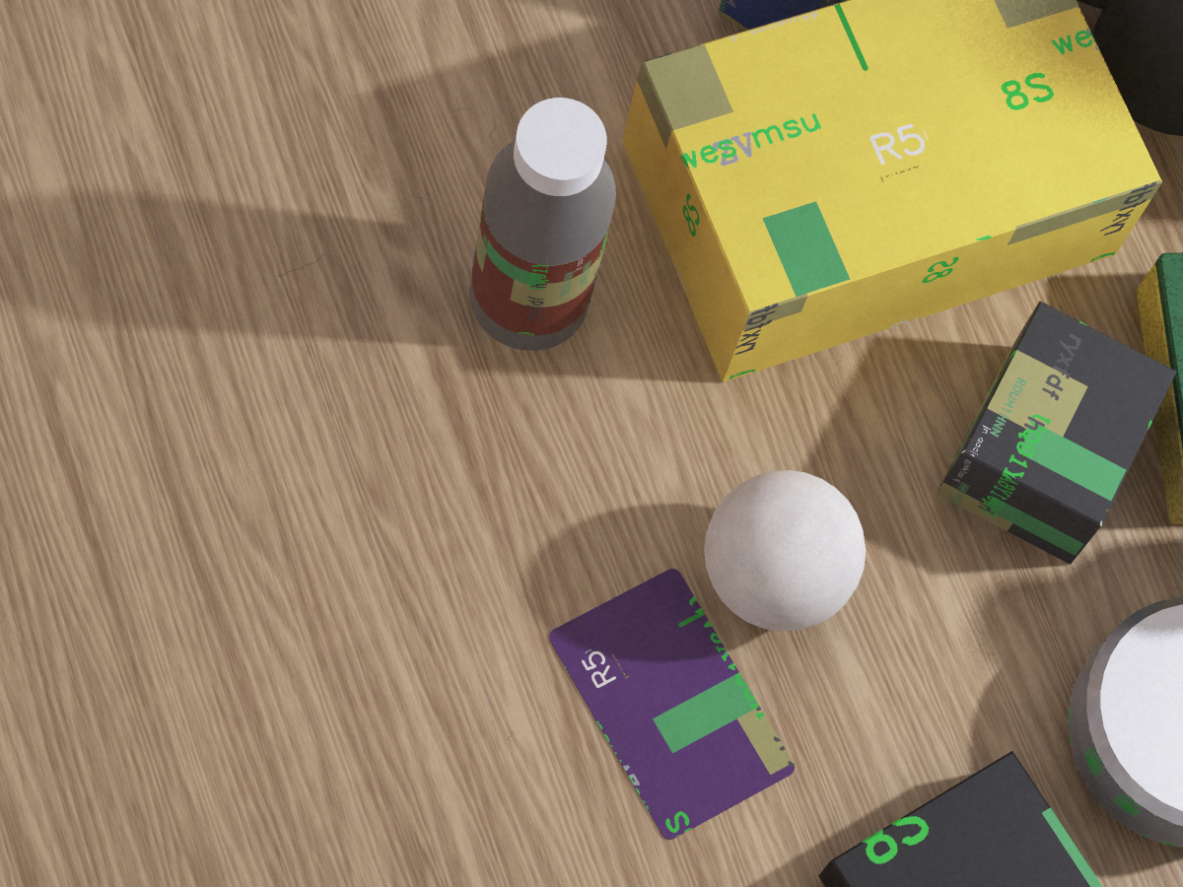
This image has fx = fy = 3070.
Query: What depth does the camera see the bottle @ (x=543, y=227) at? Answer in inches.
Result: 40.7 in or so.
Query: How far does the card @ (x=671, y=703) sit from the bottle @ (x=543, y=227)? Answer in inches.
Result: It comes to 7.0 in.
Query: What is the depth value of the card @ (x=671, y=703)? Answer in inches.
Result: Depth: 42.8 in.
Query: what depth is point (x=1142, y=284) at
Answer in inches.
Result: It's roughly 45.3 in from the lens.
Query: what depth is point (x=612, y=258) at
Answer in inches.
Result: Maybe 45.0 in.
